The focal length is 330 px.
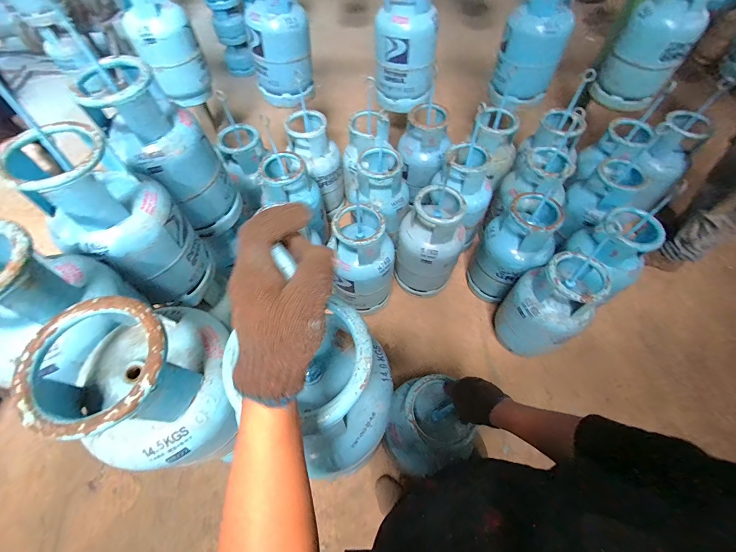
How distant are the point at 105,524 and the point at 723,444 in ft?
8.47

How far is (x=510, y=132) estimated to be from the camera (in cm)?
154.1

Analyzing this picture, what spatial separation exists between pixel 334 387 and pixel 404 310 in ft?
3.72

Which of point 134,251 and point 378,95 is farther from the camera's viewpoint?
point 378,95

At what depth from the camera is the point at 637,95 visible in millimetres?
1743

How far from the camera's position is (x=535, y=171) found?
1464 millimetres

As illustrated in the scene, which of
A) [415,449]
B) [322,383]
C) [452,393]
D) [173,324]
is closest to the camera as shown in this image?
[322,383]

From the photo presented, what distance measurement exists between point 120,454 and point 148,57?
1.74 m

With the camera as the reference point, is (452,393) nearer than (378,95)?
Yes

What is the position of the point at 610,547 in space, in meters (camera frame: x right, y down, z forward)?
(0.350, 0.391, 0.472)

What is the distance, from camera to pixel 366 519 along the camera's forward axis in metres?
1.18

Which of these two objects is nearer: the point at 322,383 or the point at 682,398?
the point at 322,383

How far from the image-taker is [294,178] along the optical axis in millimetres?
1442

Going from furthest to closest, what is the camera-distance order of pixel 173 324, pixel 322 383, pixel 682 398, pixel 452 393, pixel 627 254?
pixel 682 398 → pixel 627 254 → pixel 452 393 → pixel 173 324 → pixel 322 383

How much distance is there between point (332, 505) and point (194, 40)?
7.187ft

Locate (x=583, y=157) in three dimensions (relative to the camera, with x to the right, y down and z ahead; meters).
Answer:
(1.135, -0.621, 1.724)

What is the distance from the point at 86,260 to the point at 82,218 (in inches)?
3.78

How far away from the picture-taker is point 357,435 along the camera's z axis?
1.801ft

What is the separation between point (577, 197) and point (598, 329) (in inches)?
34.67

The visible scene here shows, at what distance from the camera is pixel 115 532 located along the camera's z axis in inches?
48.95

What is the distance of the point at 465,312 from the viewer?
5.584 feet

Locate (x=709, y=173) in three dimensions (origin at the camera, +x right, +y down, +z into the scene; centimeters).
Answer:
(184.8, -55.2, 176.8)

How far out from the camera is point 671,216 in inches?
67.93
